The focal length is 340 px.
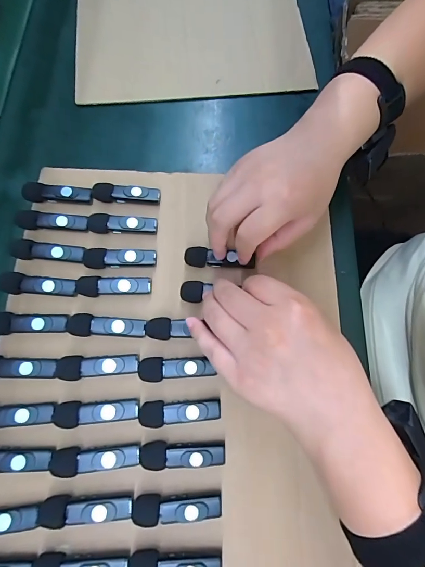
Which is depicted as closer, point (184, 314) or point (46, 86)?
point (184, 314)

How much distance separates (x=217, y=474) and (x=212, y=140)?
32.9cm

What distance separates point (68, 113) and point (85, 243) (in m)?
0.179

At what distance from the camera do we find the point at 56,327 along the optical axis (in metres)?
0.297

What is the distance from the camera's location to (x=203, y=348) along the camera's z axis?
259 millimetres

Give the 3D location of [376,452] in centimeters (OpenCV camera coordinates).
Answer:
(10.0, 10.0, 21.8)

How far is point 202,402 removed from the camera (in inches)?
11.32

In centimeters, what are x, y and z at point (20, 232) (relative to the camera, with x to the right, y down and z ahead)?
(-17.8, -5.0, 31.1)

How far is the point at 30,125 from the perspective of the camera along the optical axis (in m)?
0.373

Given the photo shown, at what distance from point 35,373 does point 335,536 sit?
26.3 cm

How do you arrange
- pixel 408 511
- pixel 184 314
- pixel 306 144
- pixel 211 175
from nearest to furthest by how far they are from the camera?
pixel 408 511, pixel 306 144, pixel 184 314, pixel 211 175

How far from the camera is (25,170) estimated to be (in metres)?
0.359

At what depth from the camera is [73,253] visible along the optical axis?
0.309m

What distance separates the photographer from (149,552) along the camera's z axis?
0.897 ft

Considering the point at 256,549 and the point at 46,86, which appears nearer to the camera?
the point at 256,549

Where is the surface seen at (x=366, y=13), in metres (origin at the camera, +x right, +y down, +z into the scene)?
(0.272, -0.480, 0.530)

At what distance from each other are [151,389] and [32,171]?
262mm

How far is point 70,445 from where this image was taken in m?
0.286

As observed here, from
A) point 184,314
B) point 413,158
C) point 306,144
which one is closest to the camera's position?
point 306,144

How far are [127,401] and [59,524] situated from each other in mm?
89

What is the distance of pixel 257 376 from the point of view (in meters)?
0.227

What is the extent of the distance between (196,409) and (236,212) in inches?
6.30

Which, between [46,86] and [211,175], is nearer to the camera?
[211,175]
